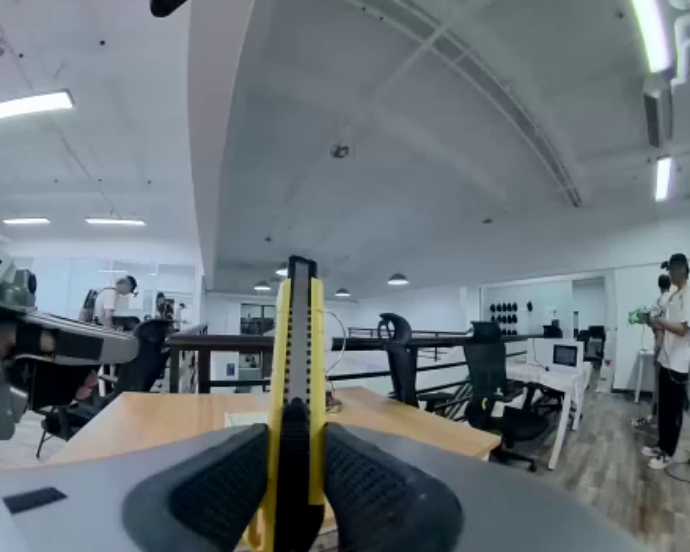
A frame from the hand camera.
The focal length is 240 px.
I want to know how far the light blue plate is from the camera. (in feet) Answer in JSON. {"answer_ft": null}
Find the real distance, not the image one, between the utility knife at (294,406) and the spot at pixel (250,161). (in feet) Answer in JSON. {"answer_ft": 12.1}
